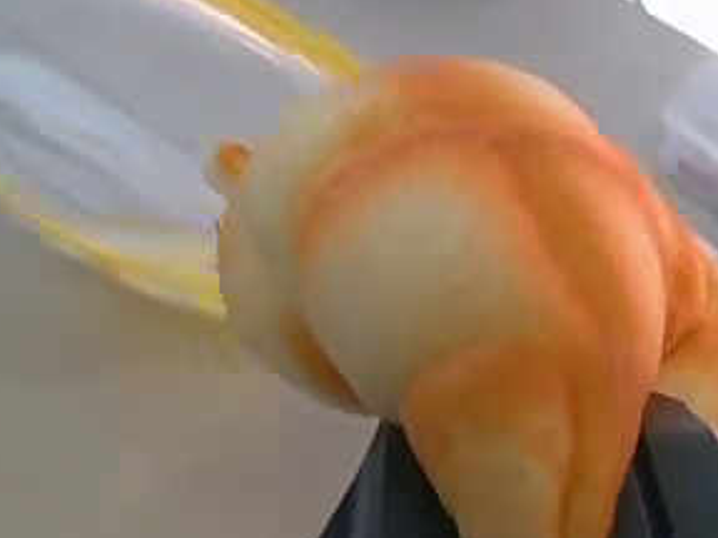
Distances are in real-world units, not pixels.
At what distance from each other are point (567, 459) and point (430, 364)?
0.45 inches

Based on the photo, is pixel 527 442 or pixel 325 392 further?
pixel 325 392

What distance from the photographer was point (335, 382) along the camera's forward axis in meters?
0.083

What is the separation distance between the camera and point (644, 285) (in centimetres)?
7.1

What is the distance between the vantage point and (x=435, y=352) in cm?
6.8

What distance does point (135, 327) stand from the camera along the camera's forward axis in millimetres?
235

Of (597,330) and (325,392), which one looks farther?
(325,392)

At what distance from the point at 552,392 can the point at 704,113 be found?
1.550 ft

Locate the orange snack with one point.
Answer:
[479,320]

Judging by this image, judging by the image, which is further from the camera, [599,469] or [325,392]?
[325,392]

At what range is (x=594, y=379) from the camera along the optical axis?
65 millimetres

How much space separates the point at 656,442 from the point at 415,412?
0.061 ft

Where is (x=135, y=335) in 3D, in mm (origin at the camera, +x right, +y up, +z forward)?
(-52, -16, 234)

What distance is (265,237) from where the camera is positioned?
8.2 centimetres

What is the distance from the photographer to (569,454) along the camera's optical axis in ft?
0.208

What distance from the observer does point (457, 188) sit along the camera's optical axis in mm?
70

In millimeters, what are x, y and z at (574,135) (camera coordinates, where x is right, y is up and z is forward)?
(17, 10, 77)

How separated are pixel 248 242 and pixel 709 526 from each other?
44 millimetres
